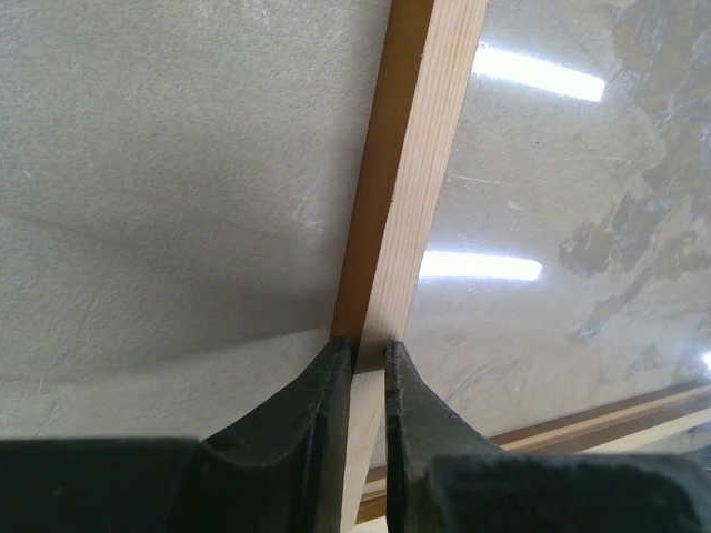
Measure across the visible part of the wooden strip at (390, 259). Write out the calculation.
True span ≈ 2.3 cm
Opposite edges: (347, 249), (419, 266)
Span in the image = √((419 - 347)² + (266 - 249)²) = 74 px
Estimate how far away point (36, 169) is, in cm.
10.2
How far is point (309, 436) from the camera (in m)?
0.076
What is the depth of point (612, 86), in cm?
16.8
